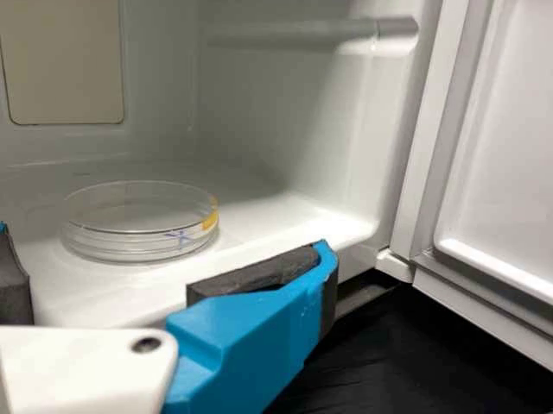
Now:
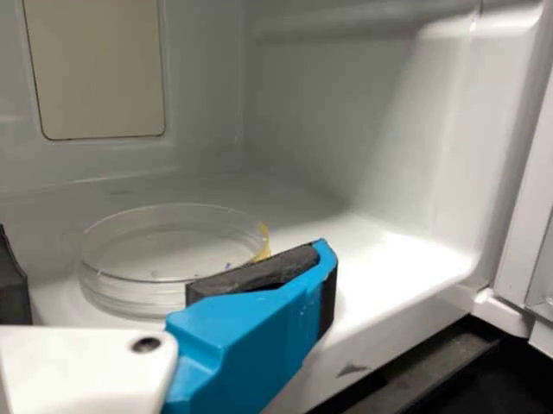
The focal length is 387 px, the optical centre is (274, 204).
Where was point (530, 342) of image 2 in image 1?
[413, 285]
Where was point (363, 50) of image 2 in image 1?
[296, 58]
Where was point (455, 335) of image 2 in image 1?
[364, 285]
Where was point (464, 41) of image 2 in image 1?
[368, 58]
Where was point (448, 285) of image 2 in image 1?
[353, 244]
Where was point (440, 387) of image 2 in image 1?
[346, 318]
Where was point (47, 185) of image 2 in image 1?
[14, 165]
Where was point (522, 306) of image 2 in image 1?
[408, 259]
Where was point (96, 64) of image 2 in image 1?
[61, 57]
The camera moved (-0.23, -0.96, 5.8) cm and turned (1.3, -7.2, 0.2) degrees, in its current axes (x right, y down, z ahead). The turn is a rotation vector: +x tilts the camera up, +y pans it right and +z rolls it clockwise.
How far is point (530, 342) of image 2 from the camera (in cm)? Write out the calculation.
In image 1: (413, 285)
Lens distortion: small
Without the rotation = (413, 285) rotated by (-1.3, 7.2, -0.2) degrees = (472, 298)
Parallax in x = 472 - 530 = -58 px
Pixels from centre = 472 - 274 = 198 px
Depth = (focal length · move right - pixels from centre · move ahead) / parallax = (387 · (-0.23) - 198 · 5.8) / (-58) = (-89.01 - 1148.4) / (-58) = -1237.41 / (-58) = 21.3 cm
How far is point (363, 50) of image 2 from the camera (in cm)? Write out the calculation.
In image 1: (296, 58)
Lens distortion: small
Without the rotation = (296, 58) rotated by (-1.3, 7.2, -0.2) degrees = (345, 66)
Parallax in x = 345 - 363 = -18 px
Pixels from centre = 345 - 274 = 71 px
Depth = (focal length · move right - pixels from centre · move ahead) / parallax = (387 · (-0.23) - 71 · 5.8) / (-18) = (-89.01 - 411.8) / (-18) = -500.81 / (-18) = 27.8 cm
